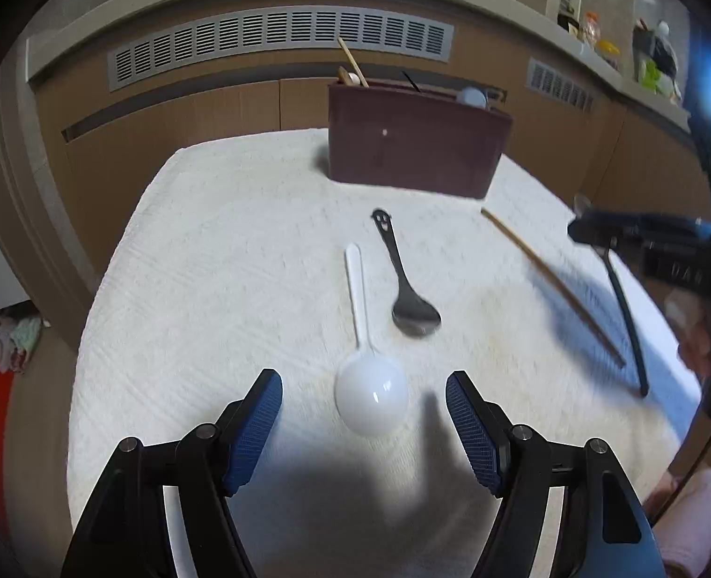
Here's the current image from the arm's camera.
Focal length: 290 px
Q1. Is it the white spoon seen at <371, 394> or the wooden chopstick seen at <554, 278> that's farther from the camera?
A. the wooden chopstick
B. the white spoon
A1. A

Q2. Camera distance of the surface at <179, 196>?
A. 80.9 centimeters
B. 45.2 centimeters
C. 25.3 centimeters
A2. C

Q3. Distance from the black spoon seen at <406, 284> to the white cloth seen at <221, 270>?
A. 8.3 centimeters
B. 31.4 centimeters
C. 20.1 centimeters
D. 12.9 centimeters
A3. D

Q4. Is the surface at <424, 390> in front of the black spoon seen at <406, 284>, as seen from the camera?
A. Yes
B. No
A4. A

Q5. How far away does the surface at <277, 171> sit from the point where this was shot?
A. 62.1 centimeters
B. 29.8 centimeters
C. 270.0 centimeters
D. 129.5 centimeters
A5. B

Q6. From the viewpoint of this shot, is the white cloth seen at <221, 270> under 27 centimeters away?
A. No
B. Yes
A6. B

